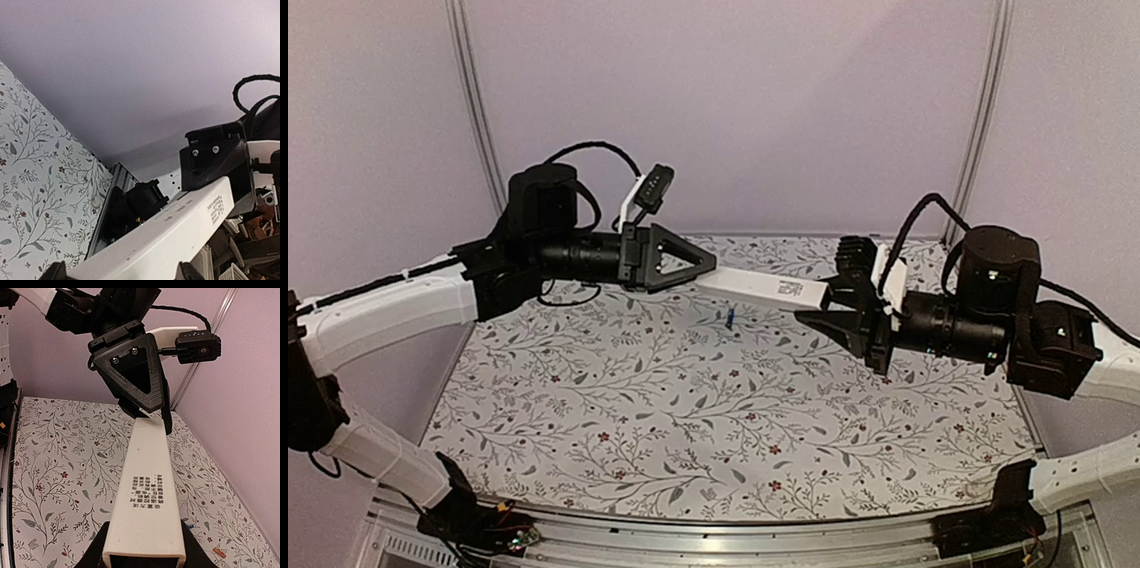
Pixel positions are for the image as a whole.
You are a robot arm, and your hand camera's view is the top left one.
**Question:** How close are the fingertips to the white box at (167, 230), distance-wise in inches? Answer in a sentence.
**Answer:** The white box at (167, 230) lies roughly 1.5 inches from the fingertips.

